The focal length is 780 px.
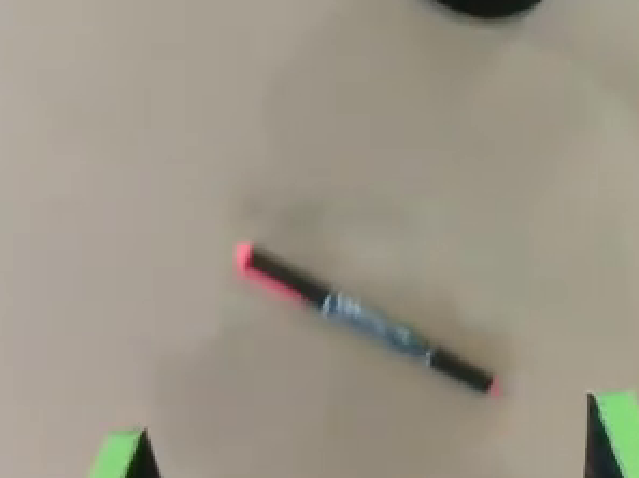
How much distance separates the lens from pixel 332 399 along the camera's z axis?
1.190ft

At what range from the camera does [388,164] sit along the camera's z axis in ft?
1.214

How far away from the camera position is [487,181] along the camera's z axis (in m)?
0.367

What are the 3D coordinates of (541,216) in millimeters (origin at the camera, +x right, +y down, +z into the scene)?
(106, -11, 364)

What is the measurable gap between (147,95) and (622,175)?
0.785 feet

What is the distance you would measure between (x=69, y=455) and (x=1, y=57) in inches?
8.24

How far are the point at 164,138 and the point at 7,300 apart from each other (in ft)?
0.377

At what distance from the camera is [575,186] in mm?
364

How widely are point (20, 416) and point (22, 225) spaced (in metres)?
0.097

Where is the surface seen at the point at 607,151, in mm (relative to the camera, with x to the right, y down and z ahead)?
(142, -42, 364)

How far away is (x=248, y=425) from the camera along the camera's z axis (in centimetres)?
36.4

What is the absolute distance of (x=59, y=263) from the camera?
0.375m

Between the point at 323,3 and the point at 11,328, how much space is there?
227mm

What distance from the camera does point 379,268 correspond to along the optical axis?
0.366 metres

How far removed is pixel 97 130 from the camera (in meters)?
0.379

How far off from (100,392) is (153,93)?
0.150m

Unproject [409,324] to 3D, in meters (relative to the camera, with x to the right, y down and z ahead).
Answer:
(0.042, 0.040, 0.364)

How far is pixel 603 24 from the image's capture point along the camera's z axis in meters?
0.370
